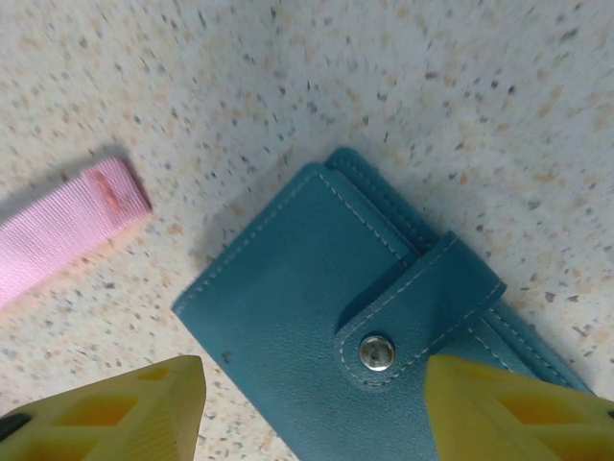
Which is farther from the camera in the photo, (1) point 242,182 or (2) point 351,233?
(1) point 242,182

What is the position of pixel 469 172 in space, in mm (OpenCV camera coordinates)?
(48, -18, 110)

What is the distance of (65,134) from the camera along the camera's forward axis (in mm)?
155

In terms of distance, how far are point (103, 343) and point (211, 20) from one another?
134mm

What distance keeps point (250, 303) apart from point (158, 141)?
73 millimetres

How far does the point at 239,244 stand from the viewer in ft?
0.39

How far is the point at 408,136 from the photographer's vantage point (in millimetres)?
115

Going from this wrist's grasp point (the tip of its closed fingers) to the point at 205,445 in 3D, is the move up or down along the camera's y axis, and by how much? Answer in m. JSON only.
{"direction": "down", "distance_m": 0.047}

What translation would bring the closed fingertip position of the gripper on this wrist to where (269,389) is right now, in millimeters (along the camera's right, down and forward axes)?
(-14, 14, 24)

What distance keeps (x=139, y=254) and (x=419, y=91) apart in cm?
11.8

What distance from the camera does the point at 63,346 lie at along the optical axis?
163 mm

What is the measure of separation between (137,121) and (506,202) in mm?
133

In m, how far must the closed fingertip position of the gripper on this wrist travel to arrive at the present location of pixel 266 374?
0.03

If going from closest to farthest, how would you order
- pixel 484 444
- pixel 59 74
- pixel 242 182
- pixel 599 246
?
1. pixel 484 444
2. pixel 599 246
3. pixel 242 182
4. pixel 59 74

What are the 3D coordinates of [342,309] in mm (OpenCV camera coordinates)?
(10, 22, 109)

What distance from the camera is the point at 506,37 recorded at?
0.346 ft

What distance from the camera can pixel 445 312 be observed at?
0.326ft

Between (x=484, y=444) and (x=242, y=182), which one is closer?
(x=484, y=444)

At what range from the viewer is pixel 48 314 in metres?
0.17

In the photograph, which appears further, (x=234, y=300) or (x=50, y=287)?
(x=50, y=287)

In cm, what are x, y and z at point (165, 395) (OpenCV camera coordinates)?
(-2.8, 3.1, 7.2)

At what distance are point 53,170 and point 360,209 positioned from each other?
0.444 ft

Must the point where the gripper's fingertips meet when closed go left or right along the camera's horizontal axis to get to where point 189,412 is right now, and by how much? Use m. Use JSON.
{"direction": "left", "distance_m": 0.028}

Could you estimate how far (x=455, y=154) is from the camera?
0.11m

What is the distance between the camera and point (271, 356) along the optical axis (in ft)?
0.38

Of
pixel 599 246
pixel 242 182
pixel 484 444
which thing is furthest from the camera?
pixel 242 182

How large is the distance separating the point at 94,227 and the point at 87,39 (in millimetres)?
75
